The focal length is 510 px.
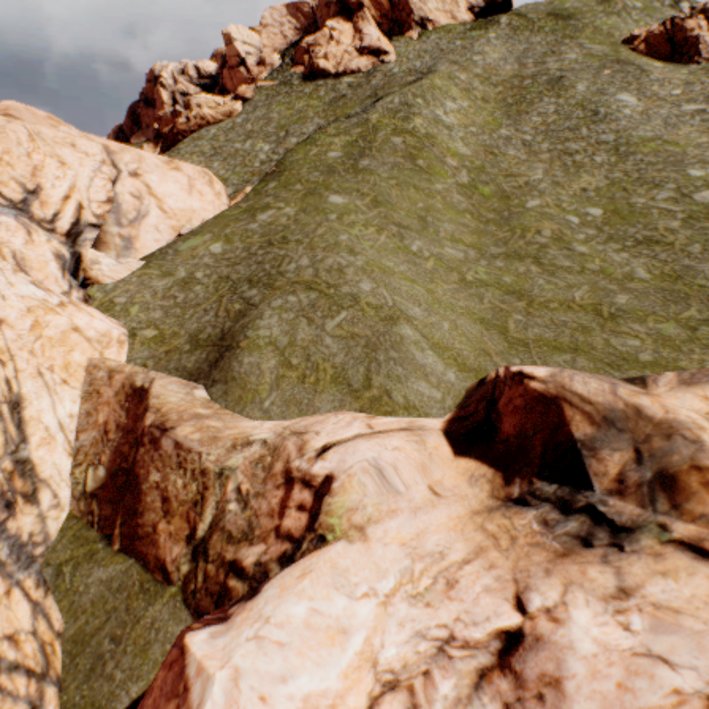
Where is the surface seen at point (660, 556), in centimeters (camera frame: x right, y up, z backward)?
(552, -356, -934)

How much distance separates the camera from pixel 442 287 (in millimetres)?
21850

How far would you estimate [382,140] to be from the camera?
33958 millimetres

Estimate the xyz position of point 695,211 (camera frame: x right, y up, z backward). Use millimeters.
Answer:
(17829, 7541, -24933)

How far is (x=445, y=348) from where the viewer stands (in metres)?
18.2

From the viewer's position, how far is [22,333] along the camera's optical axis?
17093mm

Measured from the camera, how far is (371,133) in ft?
114

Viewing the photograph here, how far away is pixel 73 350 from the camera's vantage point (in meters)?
18.8

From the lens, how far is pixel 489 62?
52.8m

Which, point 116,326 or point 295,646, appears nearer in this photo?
point 295,646

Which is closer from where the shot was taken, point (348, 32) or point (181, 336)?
point (181, 336)

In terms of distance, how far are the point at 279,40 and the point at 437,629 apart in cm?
8362

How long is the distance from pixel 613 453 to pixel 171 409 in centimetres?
1222

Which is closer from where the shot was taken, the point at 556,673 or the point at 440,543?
the point at 556,673

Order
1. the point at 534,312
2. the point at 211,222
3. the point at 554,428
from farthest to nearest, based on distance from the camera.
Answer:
the point at 211,222 > the point at 534,312 > the point at 554,428

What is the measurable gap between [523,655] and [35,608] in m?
11.1

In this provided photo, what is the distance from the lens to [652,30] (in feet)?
158

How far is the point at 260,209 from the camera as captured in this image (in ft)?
91.7

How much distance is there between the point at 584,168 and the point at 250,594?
3183cm

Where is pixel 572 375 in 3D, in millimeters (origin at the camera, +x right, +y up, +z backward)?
(5693, -491, -13117)

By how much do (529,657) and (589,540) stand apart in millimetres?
2757

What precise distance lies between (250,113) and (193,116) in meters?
6.77

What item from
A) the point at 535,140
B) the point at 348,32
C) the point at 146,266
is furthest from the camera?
the point at 348,32
